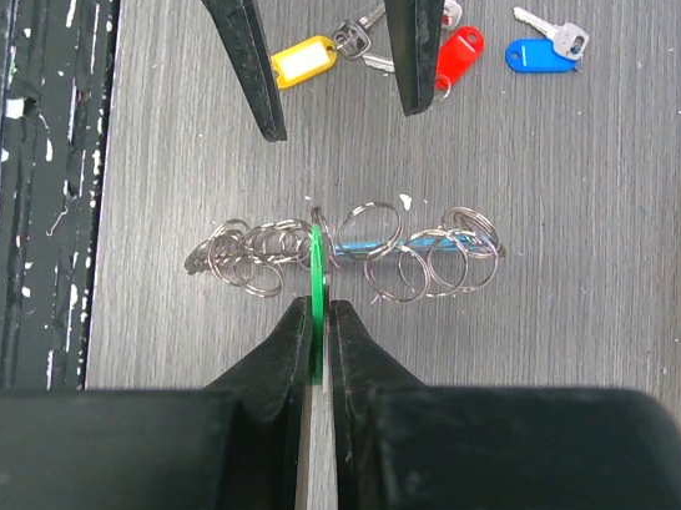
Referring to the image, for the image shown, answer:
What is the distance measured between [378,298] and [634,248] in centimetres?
17.4

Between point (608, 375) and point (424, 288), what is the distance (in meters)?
0.14

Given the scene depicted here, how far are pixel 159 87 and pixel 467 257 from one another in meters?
0.22

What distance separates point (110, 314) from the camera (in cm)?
29.9

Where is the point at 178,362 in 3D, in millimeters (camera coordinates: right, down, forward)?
(-100, 66, 301)

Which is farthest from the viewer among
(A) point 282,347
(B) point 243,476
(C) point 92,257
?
(C) point 92,257

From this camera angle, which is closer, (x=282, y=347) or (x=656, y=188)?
(x=282, y=347)

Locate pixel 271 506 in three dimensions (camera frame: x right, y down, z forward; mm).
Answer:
(-9, 33, 64)

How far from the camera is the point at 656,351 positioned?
1.067 ft

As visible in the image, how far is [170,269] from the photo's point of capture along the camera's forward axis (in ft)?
0.99

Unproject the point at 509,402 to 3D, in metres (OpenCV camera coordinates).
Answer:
(0.012, 0.010, 0.035)

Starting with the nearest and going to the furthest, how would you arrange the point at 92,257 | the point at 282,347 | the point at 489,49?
the point at 282,347 → the point at 92,257 → the point at 489,49

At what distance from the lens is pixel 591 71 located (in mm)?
327

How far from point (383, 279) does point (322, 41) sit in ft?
0.51

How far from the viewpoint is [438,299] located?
315 millimetres

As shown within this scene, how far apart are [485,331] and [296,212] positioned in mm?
143

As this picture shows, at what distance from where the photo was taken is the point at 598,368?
322 mm

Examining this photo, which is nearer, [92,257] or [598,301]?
[92,257]

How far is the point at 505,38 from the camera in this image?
0.32 m

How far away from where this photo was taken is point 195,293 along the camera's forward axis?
11.94 inches

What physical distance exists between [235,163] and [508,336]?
0.21 metres

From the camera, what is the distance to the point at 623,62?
1.079ft
